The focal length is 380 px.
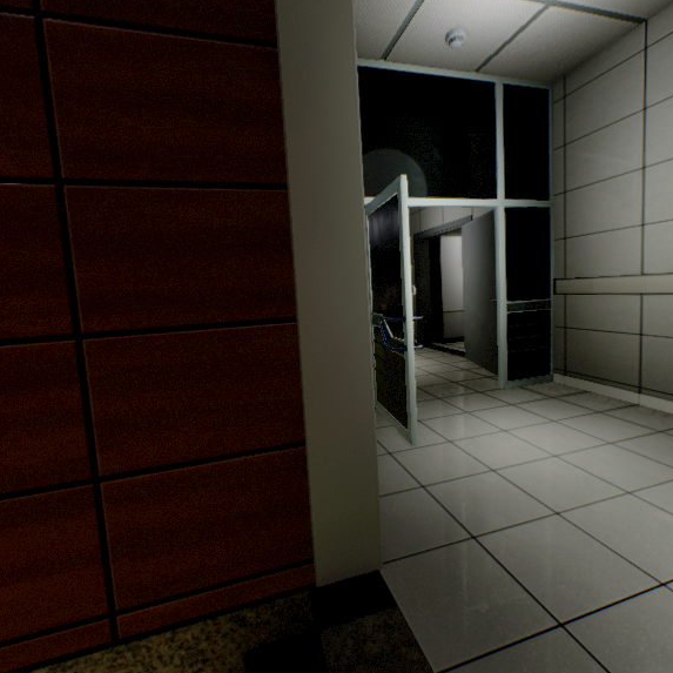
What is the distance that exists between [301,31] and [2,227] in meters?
1.20

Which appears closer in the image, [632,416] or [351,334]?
[351,334]

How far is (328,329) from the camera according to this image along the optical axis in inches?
58.1

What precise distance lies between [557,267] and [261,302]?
154 inches

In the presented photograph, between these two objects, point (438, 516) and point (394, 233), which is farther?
point (394, 233)

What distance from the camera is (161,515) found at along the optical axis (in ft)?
4.65

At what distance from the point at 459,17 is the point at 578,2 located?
892 millimetres

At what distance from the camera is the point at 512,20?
9.54ft

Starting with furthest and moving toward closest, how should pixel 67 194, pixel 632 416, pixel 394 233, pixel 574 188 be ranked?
pixel 574 188
pixel 632 416
pixel 394 233
pixel 67 194

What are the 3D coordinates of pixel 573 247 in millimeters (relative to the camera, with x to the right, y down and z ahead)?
(2523, -951, 3876)

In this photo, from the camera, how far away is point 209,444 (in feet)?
4.70

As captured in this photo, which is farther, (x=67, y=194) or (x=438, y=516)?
(x=438, y=516)

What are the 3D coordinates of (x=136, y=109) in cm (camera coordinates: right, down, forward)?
(-67, -76, 125)

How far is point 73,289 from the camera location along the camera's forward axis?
1265 mm

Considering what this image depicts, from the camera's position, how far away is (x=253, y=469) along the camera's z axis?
149cm

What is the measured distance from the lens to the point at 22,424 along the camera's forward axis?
1271 millimetres

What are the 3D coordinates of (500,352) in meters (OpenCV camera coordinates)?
(1.81, 0.18, 4.08)

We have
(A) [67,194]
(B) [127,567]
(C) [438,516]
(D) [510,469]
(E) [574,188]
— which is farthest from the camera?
(E) [574,188]

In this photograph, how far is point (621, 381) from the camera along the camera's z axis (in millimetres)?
3532

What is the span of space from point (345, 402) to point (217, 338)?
0.55 metres

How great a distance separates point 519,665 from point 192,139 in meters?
2.04

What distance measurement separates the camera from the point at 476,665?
1212 mm

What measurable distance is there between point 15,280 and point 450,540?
2010 millimetres
